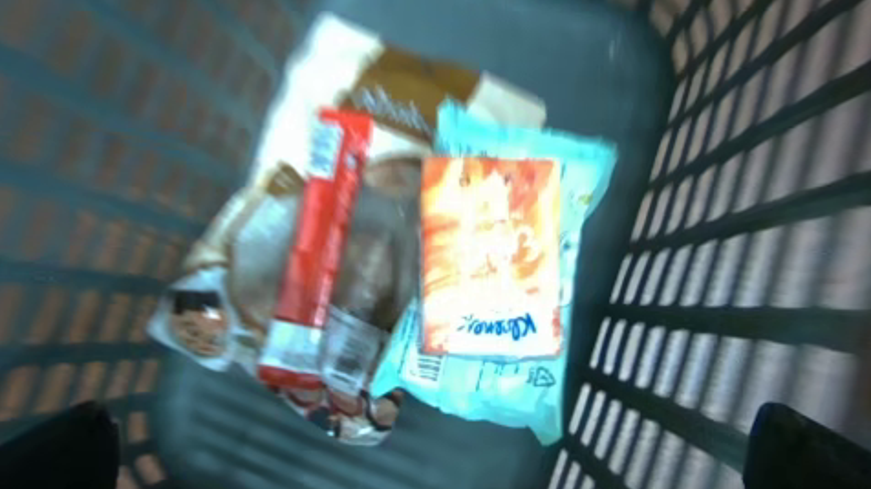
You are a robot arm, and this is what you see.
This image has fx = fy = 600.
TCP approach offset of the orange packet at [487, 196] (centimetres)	13.6
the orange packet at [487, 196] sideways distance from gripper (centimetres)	right: 2.5
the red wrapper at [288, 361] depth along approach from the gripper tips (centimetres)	18.3
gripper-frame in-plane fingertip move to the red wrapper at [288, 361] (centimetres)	left: 7.2, then down: 13.3
